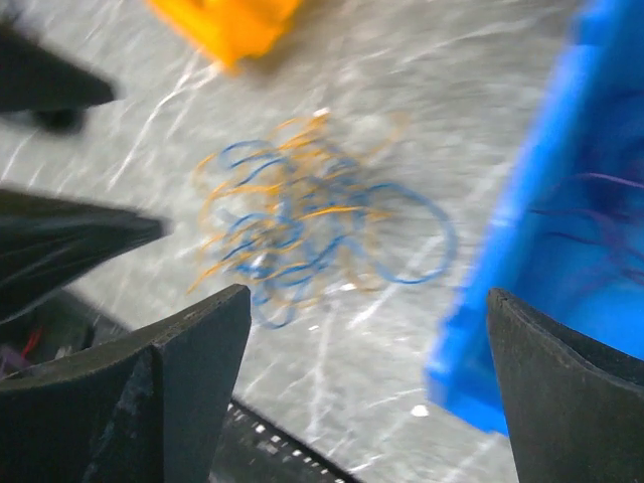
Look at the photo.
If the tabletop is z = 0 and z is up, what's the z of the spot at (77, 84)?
15.8 centimeters
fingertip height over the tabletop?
17.4 centimeters
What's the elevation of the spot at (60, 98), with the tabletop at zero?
16.0 centimeters
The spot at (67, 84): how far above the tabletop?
16.1 centimeters
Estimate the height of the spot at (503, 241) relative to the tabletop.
11.2 centimeters
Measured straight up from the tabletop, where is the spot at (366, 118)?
0.0 centimeters
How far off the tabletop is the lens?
31.2 centimeters
